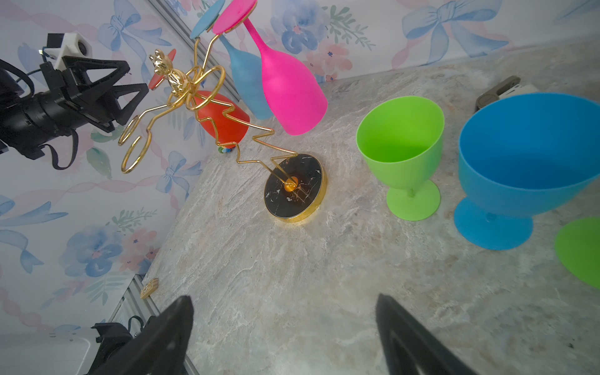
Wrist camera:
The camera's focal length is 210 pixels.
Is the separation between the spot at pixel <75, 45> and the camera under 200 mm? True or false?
False
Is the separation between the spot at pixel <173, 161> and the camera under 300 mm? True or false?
False
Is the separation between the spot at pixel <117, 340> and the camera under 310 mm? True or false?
False
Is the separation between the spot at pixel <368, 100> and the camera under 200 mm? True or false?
False
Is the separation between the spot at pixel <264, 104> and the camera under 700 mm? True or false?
True
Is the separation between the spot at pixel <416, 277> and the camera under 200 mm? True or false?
False
